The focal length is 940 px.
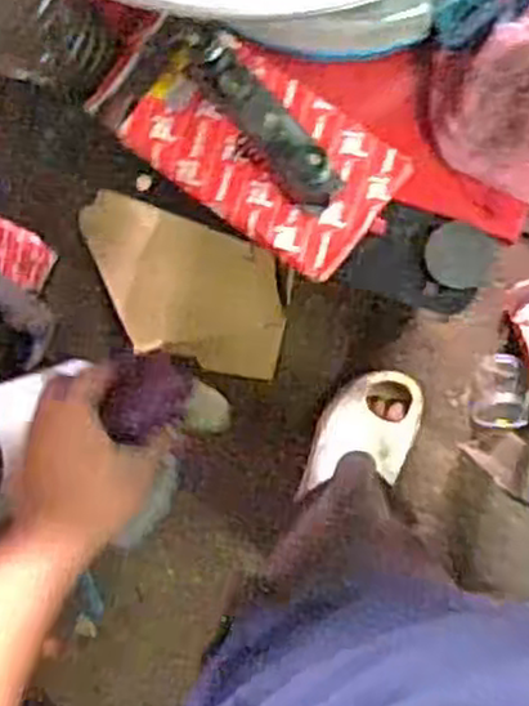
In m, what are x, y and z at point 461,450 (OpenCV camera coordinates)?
(0.268, 0.131, 1.319)

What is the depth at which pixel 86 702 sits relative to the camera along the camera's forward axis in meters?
1.302

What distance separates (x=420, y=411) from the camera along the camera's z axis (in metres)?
1.303

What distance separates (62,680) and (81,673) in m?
0.035

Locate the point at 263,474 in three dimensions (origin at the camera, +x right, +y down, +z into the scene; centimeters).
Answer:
(-0.3, 17.1, 136.4)

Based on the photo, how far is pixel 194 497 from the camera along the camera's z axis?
4.384 feet

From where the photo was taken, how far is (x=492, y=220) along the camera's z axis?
1.978ft

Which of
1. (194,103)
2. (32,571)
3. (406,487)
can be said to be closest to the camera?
(32,571)

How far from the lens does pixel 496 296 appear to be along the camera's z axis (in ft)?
4.336

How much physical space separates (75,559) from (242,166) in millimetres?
248

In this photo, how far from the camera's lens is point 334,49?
54.5cm

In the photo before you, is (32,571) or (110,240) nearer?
(32,571)

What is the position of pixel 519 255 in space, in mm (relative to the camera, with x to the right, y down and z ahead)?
(352, -136, 1318)

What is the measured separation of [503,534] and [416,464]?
0.506 feet

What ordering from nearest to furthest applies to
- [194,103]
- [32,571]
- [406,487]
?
1. [32,571]
2. [194,103]
3. [406,487]

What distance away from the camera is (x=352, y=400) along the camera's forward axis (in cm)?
130.1

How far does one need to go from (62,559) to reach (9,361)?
2.410 ft

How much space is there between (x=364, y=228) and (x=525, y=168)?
11.1 cm

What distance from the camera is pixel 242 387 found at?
1349 mm

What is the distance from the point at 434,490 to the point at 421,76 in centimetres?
81.5

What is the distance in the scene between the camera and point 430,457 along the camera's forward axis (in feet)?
4.285

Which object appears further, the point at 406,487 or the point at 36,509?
the point at 406,487

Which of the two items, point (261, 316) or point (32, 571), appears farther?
point (261, 316)
